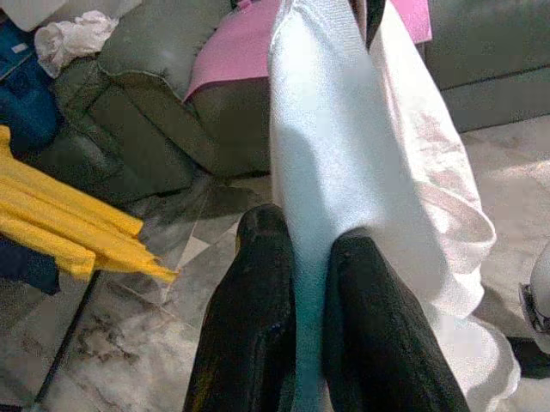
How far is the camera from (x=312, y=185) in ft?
0.26

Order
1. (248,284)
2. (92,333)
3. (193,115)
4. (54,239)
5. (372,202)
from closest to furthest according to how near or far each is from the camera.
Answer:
(248,284) < (372,202) < (54,239) < (193,115) < (92,333)

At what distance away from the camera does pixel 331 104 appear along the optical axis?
9.1cm

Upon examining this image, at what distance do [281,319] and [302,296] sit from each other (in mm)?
16

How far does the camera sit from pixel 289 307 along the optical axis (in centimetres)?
6.2

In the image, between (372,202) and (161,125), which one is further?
(161,125)

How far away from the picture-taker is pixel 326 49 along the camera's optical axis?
0.10 meters

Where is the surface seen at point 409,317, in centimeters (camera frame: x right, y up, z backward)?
(2.3, -2.0, -6.0)

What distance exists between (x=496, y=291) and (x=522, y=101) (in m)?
0.48

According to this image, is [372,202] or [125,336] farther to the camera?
[125,336]

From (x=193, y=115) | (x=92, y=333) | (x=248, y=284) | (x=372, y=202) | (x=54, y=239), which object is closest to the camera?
(x=248, y=284)

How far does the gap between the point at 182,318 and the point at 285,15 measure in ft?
3.29

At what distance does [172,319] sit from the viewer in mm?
1001

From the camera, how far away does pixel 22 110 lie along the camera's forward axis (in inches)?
37.44

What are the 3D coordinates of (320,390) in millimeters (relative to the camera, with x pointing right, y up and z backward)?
(9, -39, -73)

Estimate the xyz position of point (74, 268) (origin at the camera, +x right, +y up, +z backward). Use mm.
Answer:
(-391, -122, -665)

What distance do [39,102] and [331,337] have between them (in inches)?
47.14

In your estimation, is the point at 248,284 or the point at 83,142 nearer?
the point at 248,284

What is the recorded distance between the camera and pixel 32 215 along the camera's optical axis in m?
0.64

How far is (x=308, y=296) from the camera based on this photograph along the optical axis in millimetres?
74

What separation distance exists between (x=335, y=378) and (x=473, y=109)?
3.224 feet

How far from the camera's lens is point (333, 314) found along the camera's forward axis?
0.224 ft

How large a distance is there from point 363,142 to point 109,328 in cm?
120.4
